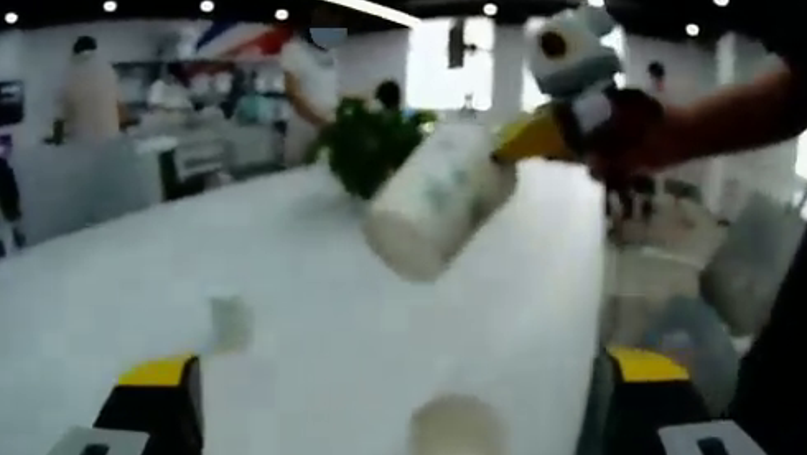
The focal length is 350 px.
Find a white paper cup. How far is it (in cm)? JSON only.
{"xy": [448, 187], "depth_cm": 17.7}
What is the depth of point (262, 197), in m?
1.072
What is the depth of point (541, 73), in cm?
26.6
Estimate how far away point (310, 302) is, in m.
0.532
